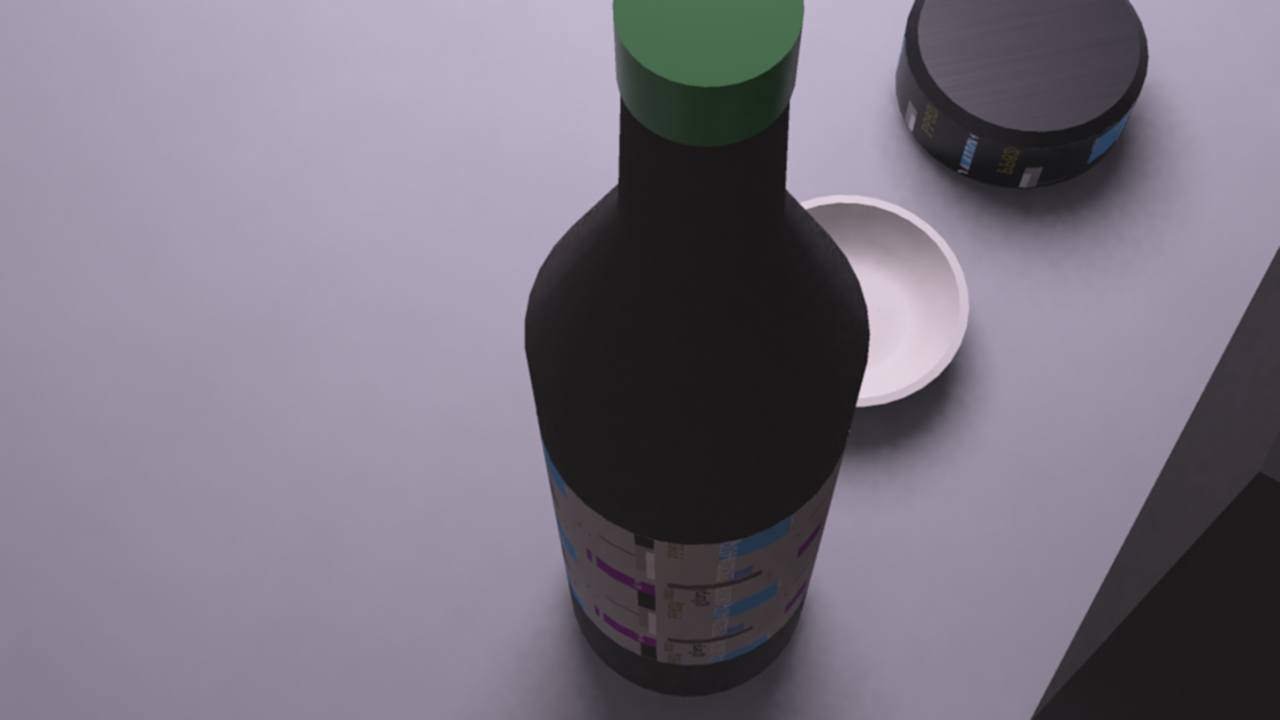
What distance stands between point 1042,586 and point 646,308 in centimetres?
26.1

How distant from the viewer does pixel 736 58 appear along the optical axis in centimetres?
25.3

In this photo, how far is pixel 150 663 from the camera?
0.522 meters

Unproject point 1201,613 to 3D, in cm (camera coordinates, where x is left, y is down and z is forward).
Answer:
(-12.8, 5.8, 37.4)

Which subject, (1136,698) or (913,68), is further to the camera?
(913,68)

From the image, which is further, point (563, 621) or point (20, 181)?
point (20, 181)

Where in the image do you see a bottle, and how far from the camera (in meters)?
[696, 357], 0.320 meters

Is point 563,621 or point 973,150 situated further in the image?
point 973,150

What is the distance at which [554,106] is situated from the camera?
0.607 metres

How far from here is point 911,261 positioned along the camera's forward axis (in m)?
0.567

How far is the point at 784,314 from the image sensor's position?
1.055 ft

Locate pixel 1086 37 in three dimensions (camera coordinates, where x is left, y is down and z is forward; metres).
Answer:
(-0.156, -0.112, 0.574)

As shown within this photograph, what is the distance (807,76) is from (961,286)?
11.0 cm

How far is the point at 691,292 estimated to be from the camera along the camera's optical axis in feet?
1.016

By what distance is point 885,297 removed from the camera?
0.567m

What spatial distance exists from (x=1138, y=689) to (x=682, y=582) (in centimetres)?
12.8

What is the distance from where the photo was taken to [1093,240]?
58.0 centimetres

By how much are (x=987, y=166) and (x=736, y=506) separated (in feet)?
0.853
